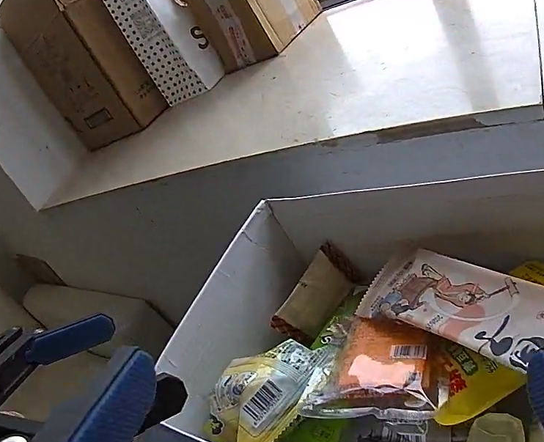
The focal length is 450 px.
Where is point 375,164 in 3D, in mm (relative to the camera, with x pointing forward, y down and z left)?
(388, -50, -91)

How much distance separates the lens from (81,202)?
2.367 feet

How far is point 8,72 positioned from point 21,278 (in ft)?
2.278

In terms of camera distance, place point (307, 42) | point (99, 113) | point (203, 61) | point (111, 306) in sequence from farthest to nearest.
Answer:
point (111, 306), point (99, 113), point (203, 61), point (307, 42)

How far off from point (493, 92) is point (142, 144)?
0.585 m

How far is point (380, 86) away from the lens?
16.87 inches

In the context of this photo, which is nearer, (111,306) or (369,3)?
(369,3)

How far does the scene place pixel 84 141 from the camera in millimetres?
940

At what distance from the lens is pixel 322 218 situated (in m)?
0.367

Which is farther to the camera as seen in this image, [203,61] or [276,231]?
[203,61]

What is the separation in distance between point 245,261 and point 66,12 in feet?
2.025

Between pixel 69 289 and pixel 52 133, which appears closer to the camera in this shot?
pixel 52 133

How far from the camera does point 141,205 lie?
63.1 centimetres

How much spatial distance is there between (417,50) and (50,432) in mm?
490

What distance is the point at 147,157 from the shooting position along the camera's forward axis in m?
0.661

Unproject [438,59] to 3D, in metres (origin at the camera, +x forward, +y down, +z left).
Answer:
(0.415, -0.166, -0.166)

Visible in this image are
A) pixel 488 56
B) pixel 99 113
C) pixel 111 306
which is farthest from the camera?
pixel 111 306

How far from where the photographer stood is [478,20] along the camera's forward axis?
1.456ft

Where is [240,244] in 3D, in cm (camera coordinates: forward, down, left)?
(36.8, 1.9, 2.6)

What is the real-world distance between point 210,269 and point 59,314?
64.0 centimetres

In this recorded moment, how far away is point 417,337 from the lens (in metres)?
0.274

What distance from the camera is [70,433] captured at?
3.02 inches

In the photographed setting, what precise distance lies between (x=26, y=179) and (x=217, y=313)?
715 mm
